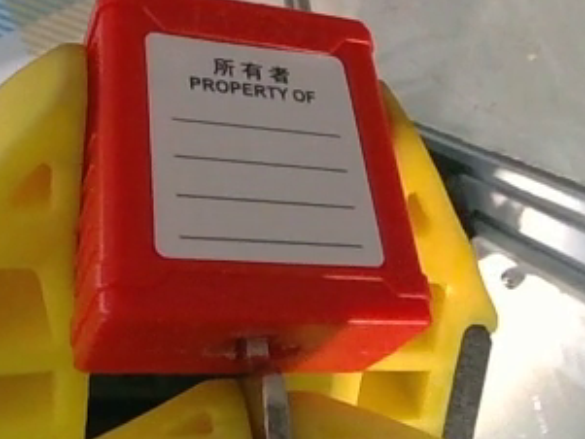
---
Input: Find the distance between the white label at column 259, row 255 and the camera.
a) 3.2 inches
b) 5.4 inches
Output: a)
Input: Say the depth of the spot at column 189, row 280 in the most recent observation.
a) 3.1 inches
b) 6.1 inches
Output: a)
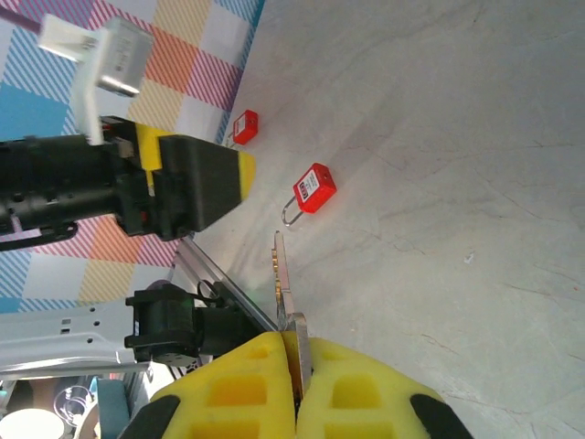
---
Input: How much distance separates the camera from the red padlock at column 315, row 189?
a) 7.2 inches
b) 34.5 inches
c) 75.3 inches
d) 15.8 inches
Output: d)
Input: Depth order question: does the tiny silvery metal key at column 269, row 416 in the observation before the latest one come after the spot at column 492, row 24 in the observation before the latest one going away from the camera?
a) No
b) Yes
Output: a)
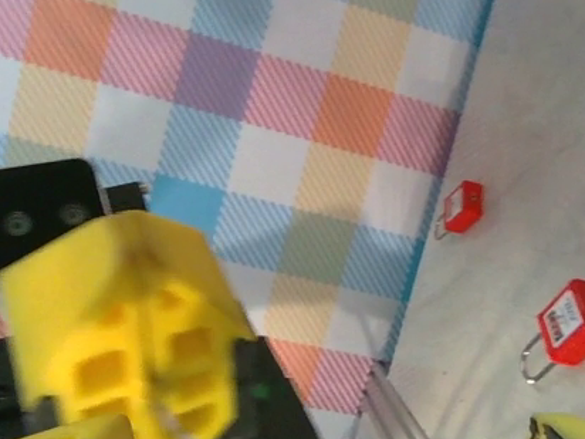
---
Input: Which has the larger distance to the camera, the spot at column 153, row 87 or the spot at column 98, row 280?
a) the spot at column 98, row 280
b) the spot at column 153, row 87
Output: b)
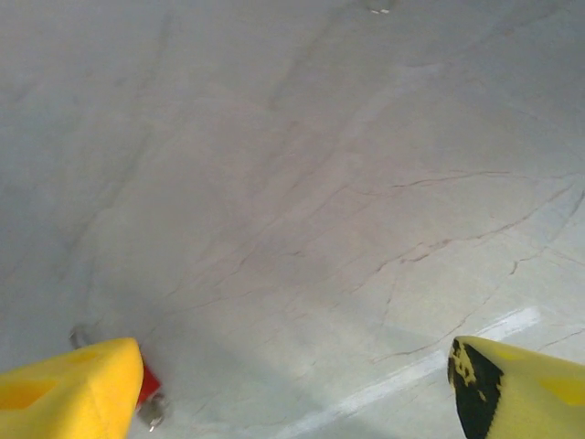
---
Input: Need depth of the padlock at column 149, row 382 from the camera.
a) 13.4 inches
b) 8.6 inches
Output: a)
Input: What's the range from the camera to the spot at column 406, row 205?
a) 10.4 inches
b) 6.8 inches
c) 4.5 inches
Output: a)
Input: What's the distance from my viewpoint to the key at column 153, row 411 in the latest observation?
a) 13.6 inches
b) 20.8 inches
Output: a)
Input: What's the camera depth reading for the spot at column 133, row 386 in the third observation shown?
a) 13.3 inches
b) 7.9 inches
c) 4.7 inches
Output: c)
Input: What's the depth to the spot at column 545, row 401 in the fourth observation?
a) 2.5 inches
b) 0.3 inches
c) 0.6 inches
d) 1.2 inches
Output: a)
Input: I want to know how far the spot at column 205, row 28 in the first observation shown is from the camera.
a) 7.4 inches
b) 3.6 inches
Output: b)
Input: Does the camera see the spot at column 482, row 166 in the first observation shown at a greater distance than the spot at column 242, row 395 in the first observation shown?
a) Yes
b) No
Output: a)
